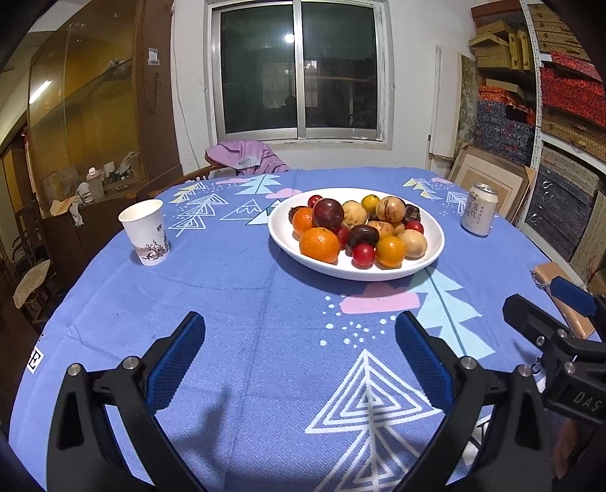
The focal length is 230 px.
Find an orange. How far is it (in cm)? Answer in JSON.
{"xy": [319, 244], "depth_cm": 25.6}
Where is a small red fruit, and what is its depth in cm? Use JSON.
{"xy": [363, 255], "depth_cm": 26.5}
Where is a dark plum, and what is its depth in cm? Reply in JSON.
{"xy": [328, 214], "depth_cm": 27.6}
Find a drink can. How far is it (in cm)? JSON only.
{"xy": [478, 210], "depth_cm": 32.4}
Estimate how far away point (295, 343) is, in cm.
20.1
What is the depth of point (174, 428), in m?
0.123
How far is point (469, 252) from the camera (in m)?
0.306
